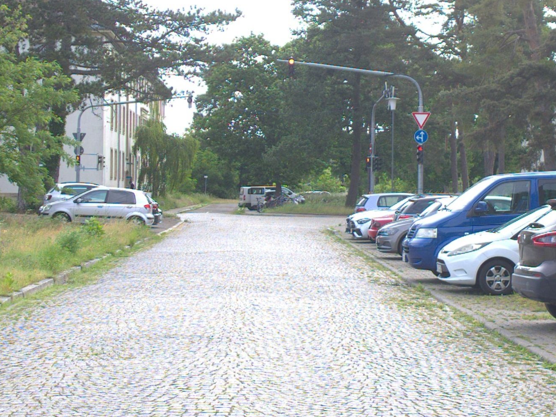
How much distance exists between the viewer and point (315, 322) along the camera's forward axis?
16676 millimetres

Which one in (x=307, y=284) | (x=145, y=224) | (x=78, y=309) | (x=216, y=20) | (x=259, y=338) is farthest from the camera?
(x=216, y=20)

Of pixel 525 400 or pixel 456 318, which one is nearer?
pixel 525 400

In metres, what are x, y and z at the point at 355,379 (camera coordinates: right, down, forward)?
(0.63, 1.38, 11.87)

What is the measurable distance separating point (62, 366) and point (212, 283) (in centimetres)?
1084

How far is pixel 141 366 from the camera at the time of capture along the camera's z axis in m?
12.5

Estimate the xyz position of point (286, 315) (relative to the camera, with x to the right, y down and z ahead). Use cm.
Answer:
(10, 128, 1751)

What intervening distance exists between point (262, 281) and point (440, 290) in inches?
114

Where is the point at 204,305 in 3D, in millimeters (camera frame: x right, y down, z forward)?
(-951, 1250, 18822)

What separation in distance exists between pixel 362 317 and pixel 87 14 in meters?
50.2

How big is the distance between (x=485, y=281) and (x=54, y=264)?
24.3 feet

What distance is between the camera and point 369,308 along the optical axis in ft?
62.5

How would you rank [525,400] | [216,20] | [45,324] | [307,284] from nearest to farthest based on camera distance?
[525,400] → [45,324] → [307,284] → [216,20]

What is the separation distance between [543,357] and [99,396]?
5422mm

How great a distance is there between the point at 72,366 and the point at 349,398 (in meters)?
2.88

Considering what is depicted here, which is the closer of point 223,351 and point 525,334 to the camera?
point 223,351

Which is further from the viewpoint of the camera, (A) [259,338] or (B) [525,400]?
(A) [259,338]

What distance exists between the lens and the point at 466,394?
11072 mm

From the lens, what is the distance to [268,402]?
10400 millimetres

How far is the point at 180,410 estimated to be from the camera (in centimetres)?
998

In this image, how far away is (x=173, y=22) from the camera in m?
70.4

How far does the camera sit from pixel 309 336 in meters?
15.0

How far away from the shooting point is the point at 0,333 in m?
15.6
